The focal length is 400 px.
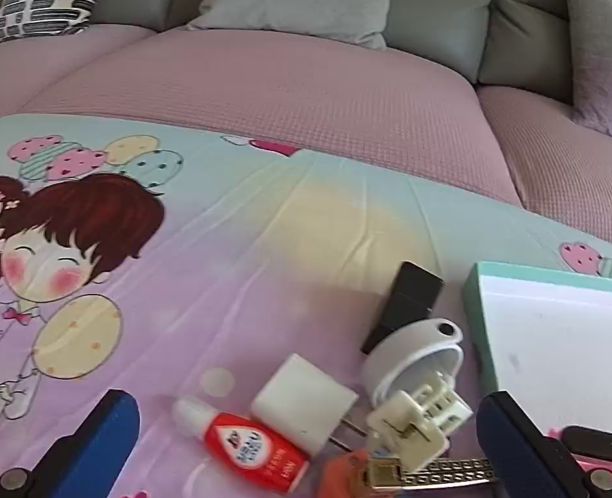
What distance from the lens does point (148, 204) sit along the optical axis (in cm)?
31.1

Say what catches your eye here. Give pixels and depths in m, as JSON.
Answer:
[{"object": "cartoon-print table", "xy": [243, 236], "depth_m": 0.296}, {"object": "black box", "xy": [401, 305], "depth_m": 0.224}, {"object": "gold-patterned bar", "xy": [436, 471], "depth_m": 0.158}, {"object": "white block", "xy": [305, 409], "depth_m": 0.187}, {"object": "red glue bottle", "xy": [256, 451], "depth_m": 0.174}, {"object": "white clip", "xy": [417, 419], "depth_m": 0.160}]

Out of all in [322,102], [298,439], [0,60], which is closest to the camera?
[298,439]

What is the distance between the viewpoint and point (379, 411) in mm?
165

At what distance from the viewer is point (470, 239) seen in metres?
0.325

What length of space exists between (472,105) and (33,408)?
0.724 metres

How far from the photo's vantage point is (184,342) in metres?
0.229

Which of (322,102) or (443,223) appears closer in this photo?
(443,223)

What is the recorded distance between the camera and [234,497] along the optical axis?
0.554ft

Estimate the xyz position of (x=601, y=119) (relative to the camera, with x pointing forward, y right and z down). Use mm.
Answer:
(624, 603, -279)

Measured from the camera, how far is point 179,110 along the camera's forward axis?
464 millimetres

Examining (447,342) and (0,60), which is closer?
(447,342)

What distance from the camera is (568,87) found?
28.32 inches

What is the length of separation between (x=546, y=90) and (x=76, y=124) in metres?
0.922

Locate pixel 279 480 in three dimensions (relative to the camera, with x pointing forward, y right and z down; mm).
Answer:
(167, -13, 110)

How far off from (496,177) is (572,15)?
611 millimetres

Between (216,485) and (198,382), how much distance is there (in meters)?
0.061

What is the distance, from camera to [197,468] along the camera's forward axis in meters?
0.177
